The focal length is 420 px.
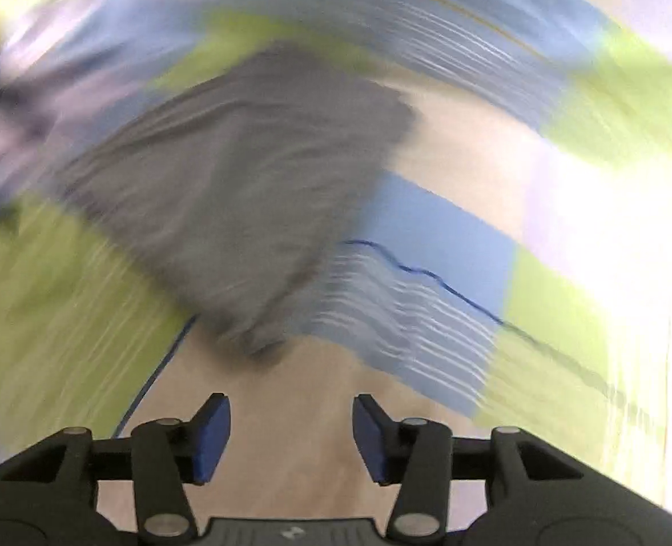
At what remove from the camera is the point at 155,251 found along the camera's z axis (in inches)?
9.53

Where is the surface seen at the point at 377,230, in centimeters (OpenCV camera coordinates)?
(2.8, -2.8, 28.0)

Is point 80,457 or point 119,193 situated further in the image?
point 119,193

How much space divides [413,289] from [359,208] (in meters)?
0.069

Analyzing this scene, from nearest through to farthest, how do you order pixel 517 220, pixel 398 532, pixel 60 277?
pixel 398 532
pixel 60 277
pixel 517 220

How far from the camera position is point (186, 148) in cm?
29.4

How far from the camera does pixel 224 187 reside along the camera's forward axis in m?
0.278

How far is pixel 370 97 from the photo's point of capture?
0.366 meters

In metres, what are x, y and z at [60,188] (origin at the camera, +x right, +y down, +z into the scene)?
(-0.200, -0.066, 0.257)

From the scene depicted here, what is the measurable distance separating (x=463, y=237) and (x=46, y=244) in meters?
0.288

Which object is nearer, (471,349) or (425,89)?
(471,349)

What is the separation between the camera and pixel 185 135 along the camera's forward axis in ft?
0.991

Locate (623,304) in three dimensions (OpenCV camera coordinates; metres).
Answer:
(0.240, 0.022, 0.290)

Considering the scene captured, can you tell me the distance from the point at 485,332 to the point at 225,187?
0.196 metres

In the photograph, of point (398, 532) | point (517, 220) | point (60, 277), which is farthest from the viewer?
point (517, 220)

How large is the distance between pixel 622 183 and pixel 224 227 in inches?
15.09

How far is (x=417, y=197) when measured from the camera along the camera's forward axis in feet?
0.993

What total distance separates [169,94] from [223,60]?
77mm

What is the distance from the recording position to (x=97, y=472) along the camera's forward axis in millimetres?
70

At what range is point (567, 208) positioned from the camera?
33.0cm

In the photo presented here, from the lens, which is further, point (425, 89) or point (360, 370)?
point (425, 89)

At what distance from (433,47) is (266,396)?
13.12 inches

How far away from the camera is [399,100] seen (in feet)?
1.219
